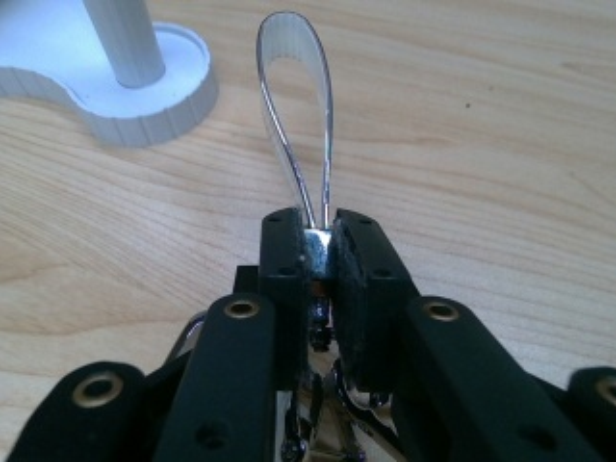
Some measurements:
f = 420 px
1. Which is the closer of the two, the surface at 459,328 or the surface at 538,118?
the surface at 459,328
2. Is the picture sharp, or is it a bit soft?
A bit soft
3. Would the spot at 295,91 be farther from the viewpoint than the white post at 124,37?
yes
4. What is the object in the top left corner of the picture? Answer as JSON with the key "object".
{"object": "white post on a flat base with rounded edges"}
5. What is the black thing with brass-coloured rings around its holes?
A robot gripper
